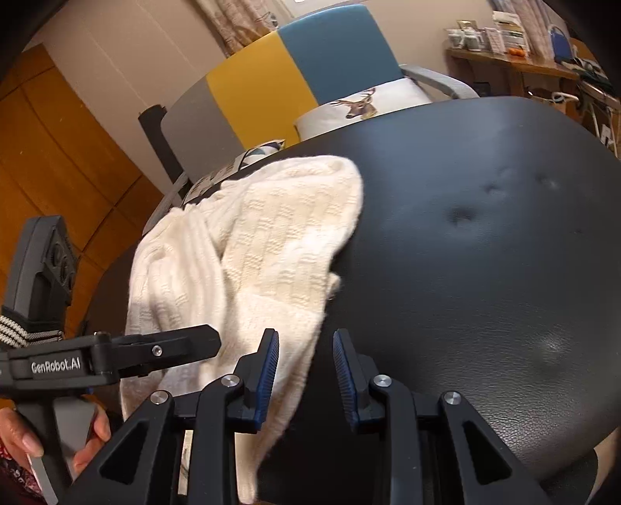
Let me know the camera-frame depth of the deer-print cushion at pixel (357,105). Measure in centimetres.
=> 61.2 cm
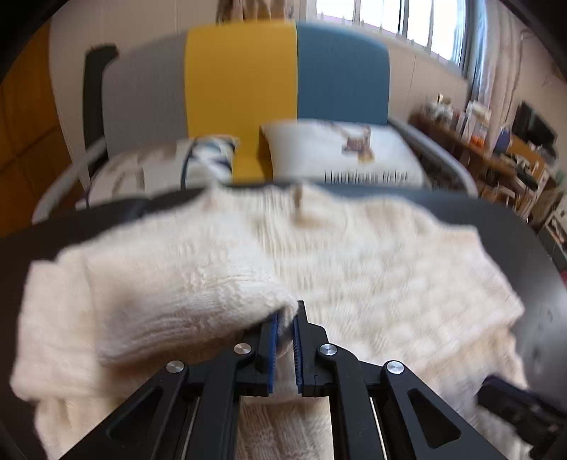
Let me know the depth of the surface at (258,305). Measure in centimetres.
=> 10.4 cm
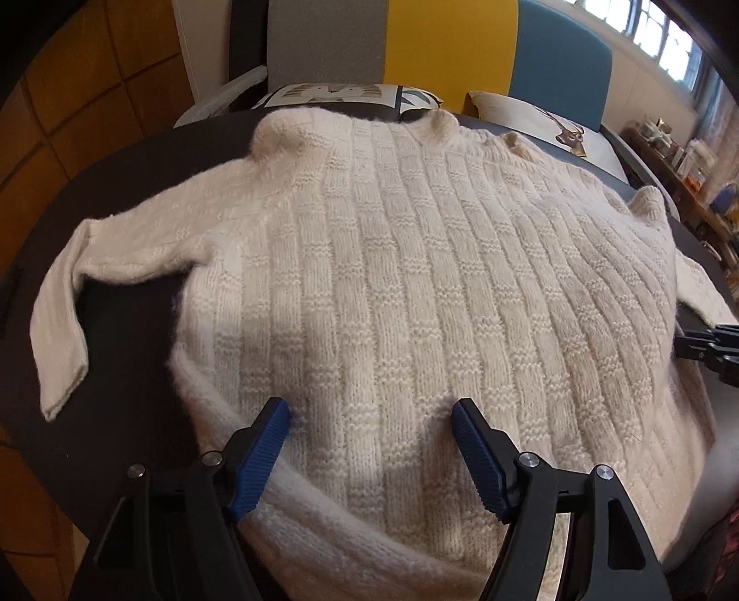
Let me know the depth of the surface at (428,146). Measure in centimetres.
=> 21.7 cm
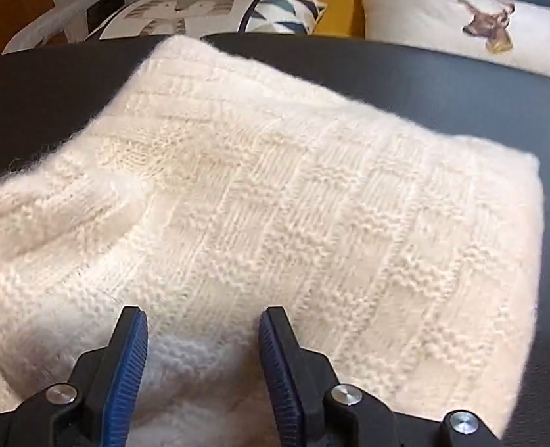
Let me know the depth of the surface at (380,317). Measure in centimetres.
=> 12.9 cm
